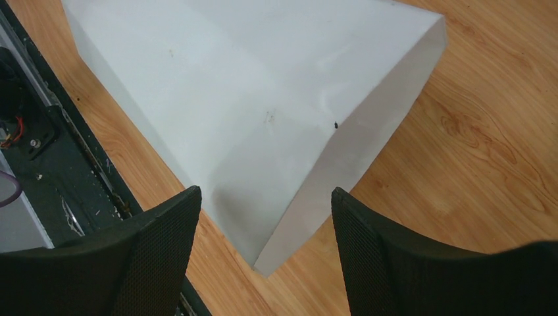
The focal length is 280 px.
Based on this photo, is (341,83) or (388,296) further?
(341,83)

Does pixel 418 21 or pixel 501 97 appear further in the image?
pixel 501 97

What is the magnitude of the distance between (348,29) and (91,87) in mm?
427

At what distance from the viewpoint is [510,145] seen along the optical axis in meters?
0.287

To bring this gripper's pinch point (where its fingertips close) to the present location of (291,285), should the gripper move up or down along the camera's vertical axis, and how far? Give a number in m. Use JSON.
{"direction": "down", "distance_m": 0.132}

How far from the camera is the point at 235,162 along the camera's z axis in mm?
146

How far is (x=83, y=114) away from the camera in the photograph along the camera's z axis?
16.74 inches

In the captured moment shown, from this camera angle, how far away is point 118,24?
20.0 cm

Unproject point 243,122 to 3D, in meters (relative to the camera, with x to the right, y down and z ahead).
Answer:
(-0.017, -0.017, 0.144)

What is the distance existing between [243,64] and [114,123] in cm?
34.1

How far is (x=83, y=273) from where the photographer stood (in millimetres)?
60

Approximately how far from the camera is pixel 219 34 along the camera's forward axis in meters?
0.159

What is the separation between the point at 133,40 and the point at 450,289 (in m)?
0.216

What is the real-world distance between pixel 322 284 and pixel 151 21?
0.999 feet

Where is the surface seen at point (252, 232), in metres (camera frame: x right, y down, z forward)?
(-0.012, 0.038, 0.142)

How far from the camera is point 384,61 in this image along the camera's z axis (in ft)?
0.422

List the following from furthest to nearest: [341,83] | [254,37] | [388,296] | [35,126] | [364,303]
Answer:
[35,126] > [254,37] > [341,83] > [364,303] > [388,296]

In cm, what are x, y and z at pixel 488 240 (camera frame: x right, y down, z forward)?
(21.6, 8.6, 28.6)

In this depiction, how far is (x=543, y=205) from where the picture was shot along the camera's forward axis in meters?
0.277

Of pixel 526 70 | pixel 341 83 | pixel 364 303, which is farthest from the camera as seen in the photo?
pixel 526 70

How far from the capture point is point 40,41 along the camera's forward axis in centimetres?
45.8

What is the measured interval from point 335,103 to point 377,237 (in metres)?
0.066

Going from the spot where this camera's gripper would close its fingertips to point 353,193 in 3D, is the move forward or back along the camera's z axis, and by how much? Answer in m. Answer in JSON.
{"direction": "forward", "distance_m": 0.172}

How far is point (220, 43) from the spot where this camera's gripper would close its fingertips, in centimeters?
8.6

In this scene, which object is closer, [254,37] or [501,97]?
[254,37]

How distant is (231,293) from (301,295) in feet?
0.286

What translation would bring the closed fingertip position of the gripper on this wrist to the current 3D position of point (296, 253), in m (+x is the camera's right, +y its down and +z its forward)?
(0.029, 0.095, 0.184)
